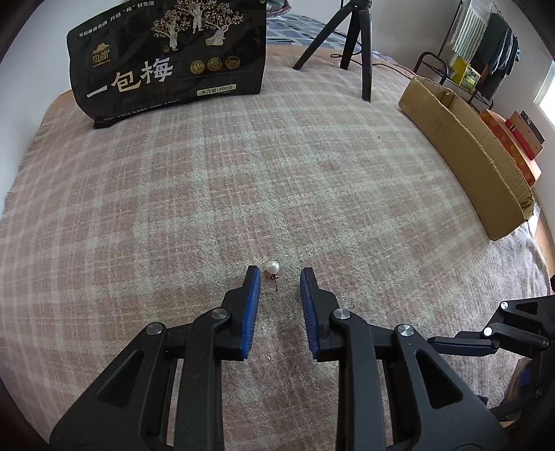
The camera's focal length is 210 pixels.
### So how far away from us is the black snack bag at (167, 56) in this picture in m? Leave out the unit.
0.158

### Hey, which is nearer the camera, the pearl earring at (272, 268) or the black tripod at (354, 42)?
pearl earring

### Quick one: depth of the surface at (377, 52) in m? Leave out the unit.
0.569

